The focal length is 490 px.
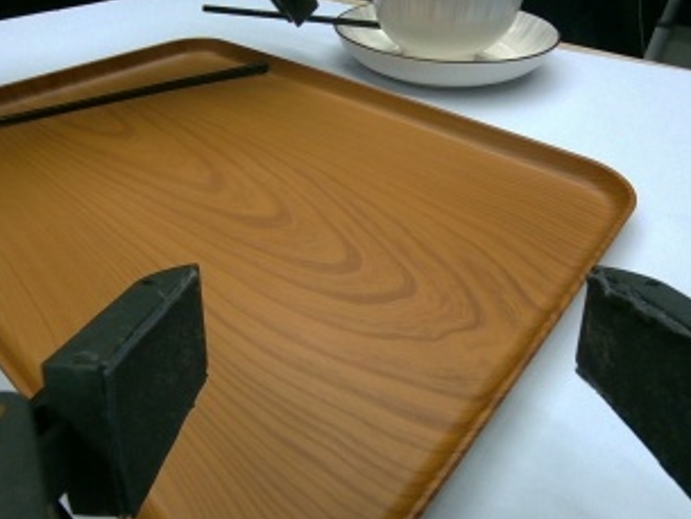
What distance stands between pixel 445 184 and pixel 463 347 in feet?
0.367

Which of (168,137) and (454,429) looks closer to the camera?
(454,429)

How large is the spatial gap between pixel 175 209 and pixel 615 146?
10.54 inches

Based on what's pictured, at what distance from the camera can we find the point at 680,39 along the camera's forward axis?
127.3cm

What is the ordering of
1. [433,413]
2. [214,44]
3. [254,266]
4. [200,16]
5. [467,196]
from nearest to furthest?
[433,413], [254,266], [467,196], [214,44], [200,16]

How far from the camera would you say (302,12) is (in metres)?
0.369

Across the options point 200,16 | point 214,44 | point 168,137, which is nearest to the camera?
point 168,137

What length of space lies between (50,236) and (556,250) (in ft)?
0.766

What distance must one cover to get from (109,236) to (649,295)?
0.218m

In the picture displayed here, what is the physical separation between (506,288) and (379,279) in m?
0.053

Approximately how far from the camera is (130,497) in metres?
0.068

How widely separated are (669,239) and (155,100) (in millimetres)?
327

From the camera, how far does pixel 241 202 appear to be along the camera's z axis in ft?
0.823

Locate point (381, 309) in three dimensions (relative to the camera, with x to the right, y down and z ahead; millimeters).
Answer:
(14, 20, 195)

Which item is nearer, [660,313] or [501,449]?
[660,313]

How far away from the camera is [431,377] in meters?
0.170

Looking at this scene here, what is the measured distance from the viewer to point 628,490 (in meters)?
0.143

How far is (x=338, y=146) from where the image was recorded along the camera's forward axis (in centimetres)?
29.6

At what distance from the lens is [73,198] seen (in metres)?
0.254

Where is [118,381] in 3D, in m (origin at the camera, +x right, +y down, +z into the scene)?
(-0.030, 0.016, 0.065)

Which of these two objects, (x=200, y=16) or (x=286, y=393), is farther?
(x=200, y=16)

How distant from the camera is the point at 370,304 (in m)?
0.197

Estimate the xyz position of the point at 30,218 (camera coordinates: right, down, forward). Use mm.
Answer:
(-153, -20, 240)
